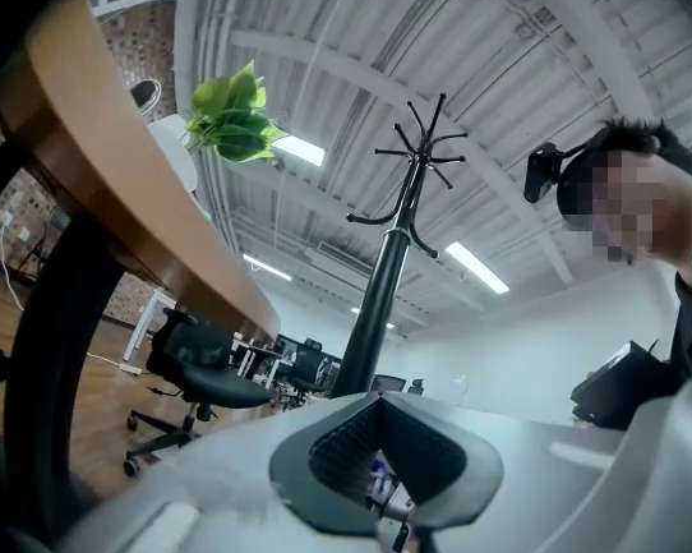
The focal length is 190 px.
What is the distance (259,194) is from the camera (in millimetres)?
3346

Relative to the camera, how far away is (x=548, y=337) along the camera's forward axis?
1.838m

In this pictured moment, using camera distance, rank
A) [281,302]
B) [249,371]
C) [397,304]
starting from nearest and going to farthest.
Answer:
[249,371] → [397,304] → [281,302]

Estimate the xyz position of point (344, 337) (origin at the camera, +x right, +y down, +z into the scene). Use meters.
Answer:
(-0.078, 1.746, 5.320)

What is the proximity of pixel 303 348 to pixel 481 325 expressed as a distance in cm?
349.0

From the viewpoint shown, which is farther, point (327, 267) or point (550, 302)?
point (327, 267)

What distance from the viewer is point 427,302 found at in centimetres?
439.7

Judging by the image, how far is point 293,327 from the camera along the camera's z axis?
16.942 feet

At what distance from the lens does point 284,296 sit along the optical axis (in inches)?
211.51

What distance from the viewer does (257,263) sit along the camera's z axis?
437.9cm

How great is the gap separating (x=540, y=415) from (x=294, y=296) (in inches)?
232.96

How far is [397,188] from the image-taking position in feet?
7.743

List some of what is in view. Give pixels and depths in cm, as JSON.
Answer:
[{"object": "pole", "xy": [387, 299], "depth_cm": 28.5}]

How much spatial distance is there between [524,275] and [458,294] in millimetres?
1244

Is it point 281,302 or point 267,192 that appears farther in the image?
point 281,302

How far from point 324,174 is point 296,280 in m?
3.535

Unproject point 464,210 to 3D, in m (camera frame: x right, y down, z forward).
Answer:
(1.514, -0.914, 2.189)

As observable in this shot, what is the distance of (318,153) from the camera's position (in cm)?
172.0
